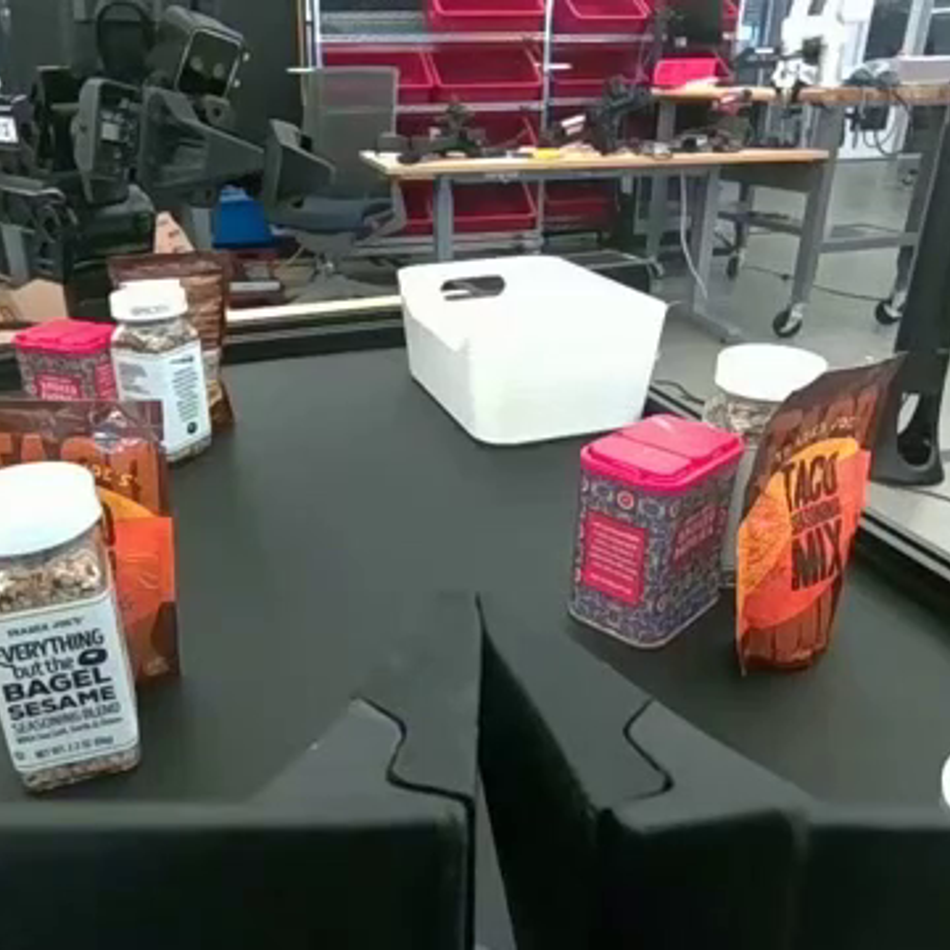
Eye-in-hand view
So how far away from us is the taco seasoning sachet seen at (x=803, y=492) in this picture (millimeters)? 327 mm
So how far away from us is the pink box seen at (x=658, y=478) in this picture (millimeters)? 332 mm
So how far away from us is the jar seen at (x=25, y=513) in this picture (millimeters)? 265 mm
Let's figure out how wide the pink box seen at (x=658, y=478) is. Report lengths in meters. 0.06 m
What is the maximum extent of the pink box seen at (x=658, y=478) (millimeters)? 97 mm
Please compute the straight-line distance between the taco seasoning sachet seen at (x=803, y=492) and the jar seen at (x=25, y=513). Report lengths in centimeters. 28 cm
